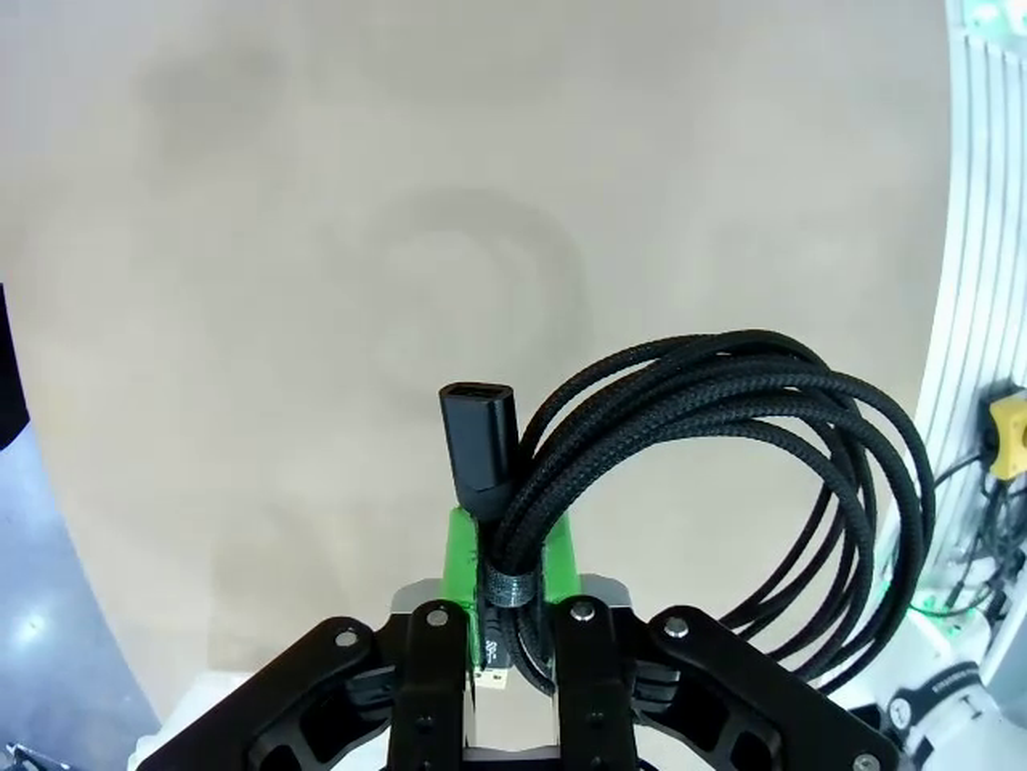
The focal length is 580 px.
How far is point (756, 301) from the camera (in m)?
0.292
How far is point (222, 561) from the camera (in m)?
0.346
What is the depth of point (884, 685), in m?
0.534
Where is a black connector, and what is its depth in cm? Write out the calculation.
Position in the image: (477, 432)
Edges: (474, 383), (495, 520)
Size in the image = √((495 − 474)² + (520 − 383)²) = 139 px
Physical size ≈ 3.3 cm
Distance = focal length × physical size / size in the image = 580 × 3.3 / 139 = 13.8 cm
